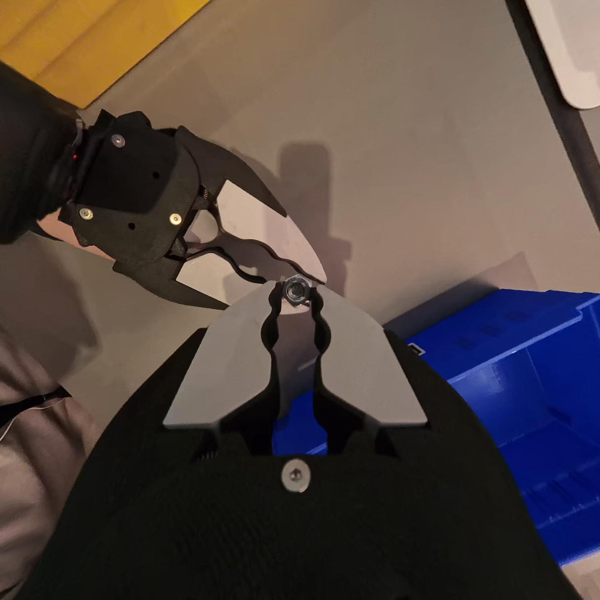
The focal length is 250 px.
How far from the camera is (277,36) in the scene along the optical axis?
0.729ft

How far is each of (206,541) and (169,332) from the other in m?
0.268

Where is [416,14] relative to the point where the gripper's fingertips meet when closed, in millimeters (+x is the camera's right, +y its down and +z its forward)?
(104, -244, 75)

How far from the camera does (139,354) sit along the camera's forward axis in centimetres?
28.2

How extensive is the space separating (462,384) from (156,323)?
0.354 m

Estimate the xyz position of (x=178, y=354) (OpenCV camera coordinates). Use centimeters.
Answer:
(-4.1, 1.8, 8.4)

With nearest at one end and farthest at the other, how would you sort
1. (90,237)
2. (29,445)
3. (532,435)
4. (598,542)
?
(90,237) → (598,542) → (29,445) → (532,435)

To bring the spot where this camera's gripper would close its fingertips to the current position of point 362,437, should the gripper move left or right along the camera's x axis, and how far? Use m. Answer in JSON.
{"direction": "right", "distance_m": 0.017}

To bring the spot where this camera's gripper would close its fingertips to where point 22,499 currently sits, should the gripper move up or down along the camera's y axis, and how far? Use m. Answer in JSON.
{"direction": "down", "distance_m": 0.202}

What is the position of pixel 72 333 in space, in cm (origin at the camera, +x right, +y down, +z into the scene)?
(-24.8, 3.7, 27.5)

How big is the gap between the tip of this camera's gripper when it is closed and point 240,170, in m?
0.076

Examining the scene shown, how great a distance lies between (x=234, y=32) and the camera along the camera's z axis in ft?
0.726

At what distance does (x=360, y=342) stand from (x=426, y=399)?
0.089 feet

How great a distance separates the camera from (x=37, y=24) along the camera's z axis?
0.513 feet

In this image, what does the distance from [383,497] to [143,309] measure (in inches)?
11.49

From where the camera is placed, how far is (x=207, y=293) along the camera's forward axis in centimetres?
16.1

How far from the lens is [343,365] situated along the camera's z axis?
3.17 inches

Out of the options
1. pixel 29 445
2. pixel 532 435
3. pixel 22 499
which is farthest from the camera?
pixel 532 435

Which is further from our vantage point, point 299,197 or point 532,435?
point 532,435

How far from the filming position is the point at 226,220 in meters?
0.150

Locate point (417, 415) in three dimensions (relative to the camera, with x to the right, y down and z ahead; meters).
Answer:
(0.031, 0.030, 0.066)

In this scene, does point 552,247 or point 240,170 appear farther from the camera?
point 552,247

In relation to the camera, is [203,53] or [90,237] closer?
[90,237]

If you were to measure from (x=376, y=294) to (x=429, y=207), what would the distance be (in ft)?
0.334

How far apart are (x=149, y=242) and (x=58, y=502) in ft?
1.108

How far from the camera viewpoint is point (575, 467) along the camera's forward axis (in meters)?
0.263

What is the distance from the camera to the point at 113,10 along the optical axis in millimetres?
176
